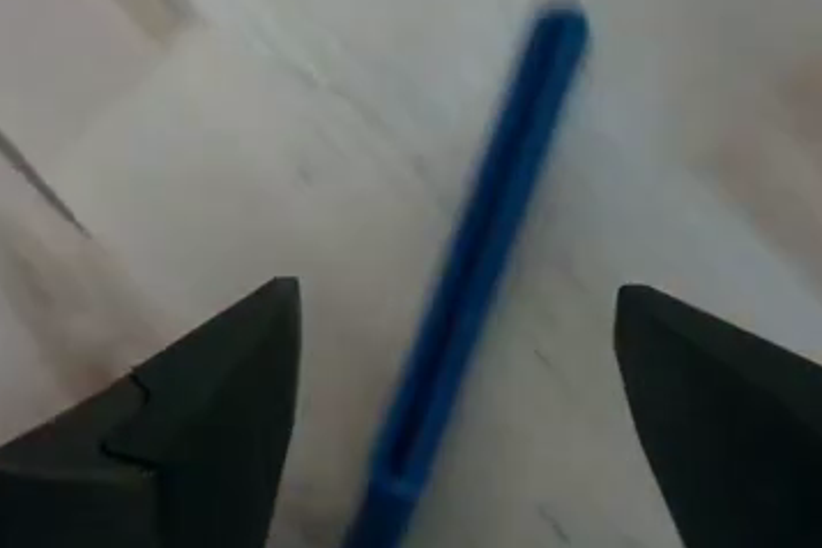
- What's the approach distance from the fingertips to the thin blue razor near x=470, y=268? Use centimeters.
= 2.0
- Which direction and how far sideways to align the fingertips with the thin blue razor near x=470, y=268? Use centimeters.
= right: 0.3
